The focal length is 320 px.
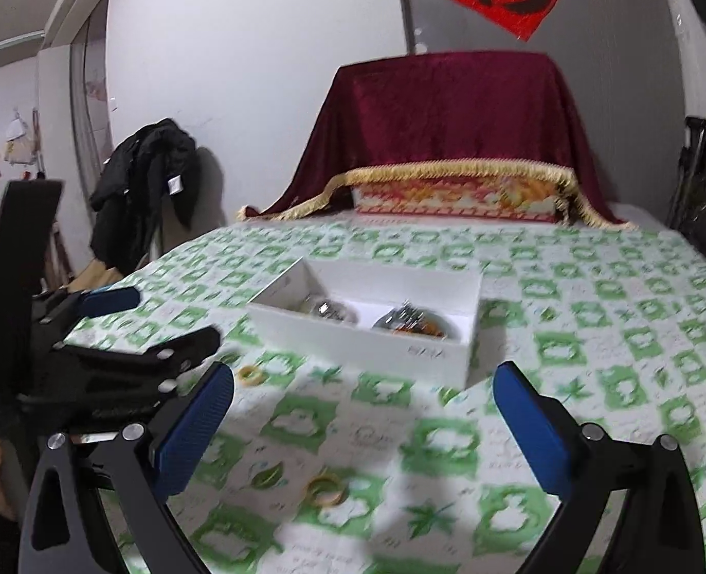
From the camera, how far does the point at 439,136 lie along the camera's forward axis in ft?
1.609

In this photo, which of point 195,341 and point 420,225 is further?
point 420,225

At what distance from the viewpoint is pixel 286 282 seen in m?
0.310

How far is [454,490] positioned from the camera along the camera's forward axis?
0.464 ft

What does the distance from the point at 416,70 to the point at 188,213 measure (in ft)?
3.365

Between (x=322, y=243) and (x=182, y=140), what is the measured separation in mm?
795

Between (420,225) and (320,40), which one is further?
(320,40)

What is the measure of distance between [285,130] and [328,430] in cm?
90.6

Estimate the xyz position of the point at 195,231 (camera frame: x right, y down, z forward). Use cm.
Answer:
(-68.0, -23.3, 122.1)

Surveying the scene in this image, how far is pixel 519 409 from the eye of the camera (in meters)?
0.086

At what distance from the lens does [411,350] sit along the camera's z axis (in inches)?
8.12

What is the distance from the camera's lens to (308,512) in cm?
14.0

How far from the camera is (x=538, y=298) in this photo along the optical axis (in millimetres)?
280

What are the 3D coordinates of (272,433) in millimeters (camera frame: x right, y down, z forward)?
(-54, 99, 192)

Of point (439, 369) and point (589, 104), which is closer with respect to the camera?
point (439, 369)

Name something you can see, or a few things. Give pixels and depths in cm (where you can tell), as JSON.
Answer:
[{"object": "yellow ring", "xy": [326, 490]}, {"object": "box", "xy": [366, 342], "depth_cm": 22.0}]

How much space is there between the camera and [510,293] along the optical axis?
0.297 metres

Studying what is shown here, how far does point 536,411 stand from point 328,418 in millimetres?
152
